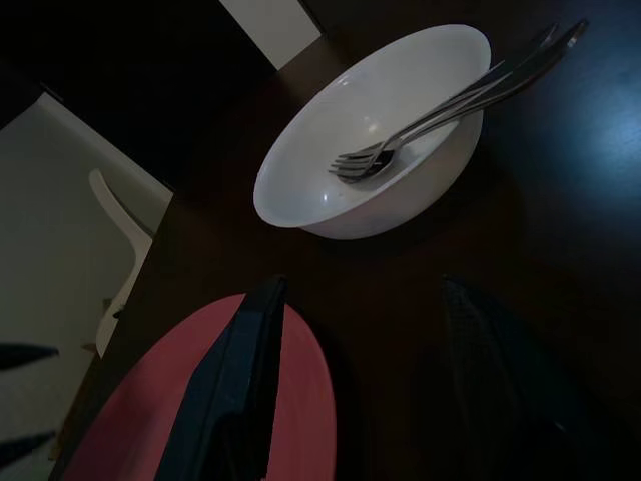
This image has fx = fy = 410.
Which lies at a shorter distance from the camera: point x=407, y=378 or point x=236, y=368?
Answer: Point x=236, y=368.
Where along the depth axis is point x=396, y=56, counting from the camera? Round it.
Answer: Approximately 25 centimetres.
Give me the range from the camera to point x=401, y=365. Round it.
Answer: Approximately 17 centimetres.
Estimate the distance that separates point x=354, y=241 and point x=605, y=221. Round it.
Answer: Approximately 12 centimetres.
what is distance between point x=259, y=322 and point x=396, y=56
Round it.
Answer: Approximately 22 centimetres.
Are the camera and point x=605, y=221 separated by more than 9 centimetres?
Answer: Yes.
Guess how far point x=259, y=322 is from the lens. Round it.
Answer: Approximately 8 centimetres.
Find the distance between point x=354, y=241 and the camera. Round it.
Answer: Approximately 24 centimetres.
